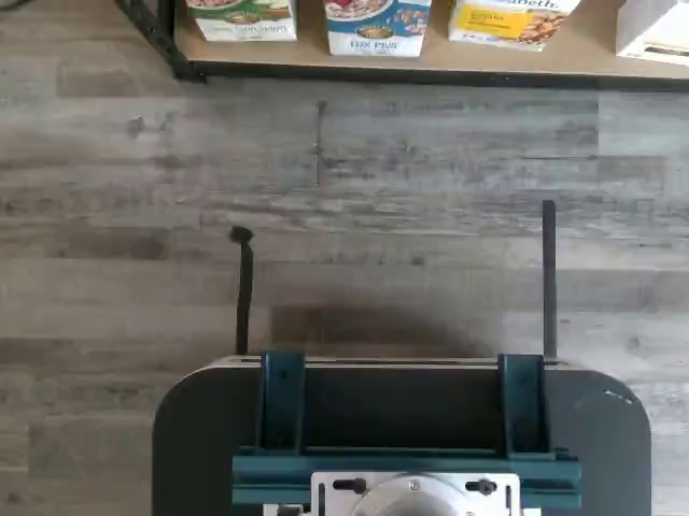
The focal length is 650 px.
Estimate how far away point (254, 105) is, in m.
0.996
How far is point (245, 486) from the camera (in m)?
0.604
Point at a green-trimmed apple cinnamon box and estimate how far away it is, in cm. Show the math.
Location: (226, 20)
Endpoints: (196, 20), (295, 20)
Size in the image = 295 - 196 = 99 px
Real size ~ 12.7 cm
Distance from the camera = focal length * real size / size in the image = 650 * 12.7 / 99 = 83.4 cm
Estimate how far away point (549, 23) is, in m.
0.819
